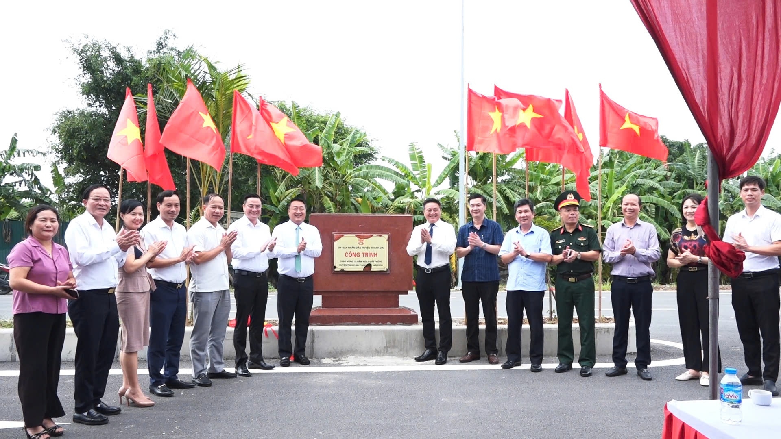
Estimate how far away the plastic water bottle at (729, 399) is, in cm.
251.2
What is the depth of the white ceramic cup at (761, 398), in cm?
279.3
